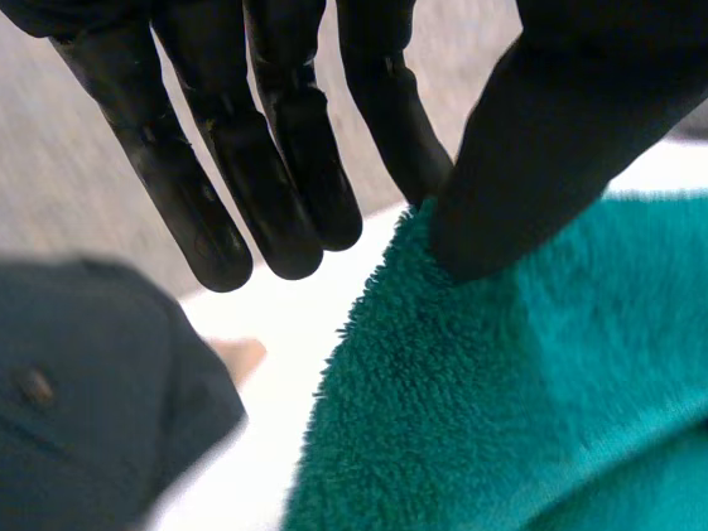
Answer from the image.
The surface at (274, 415) has a depth from the camera of 34.8 cm.
Measured from the camera, the surface at (167, 492) is 29.8 cm away.
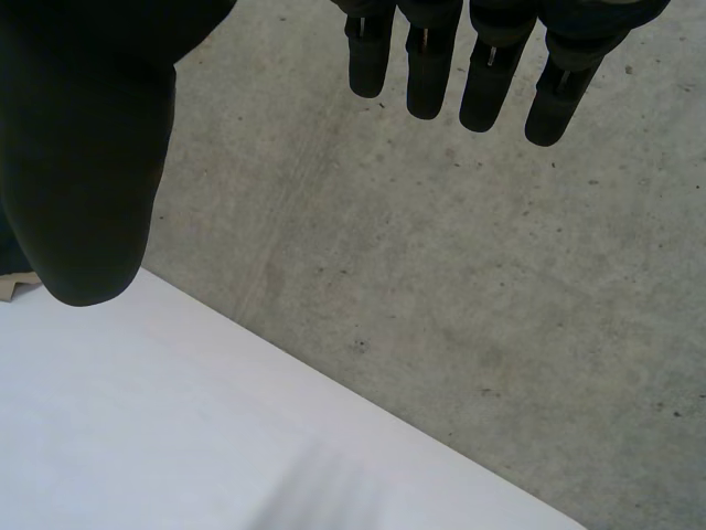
The surface at (545, 161) has a depth from the camera of 61.1 cm.
Measured from the camera, the surface at (136, 419) is 42.6 cm away.
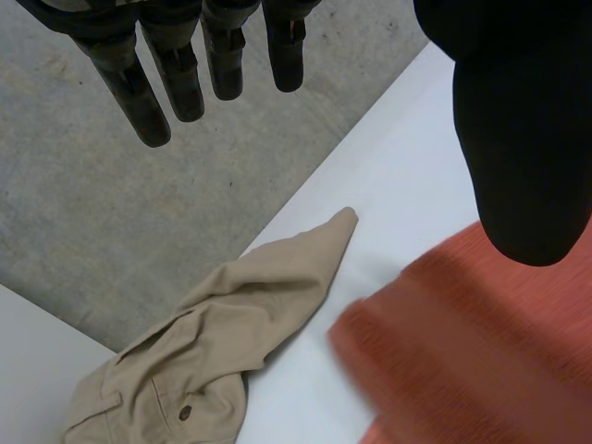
The surface at (537, 327) has a depth from the camera of 18.3 cm.
Measured from the camera, the surface at (18, 84) is 53.3 cm away.
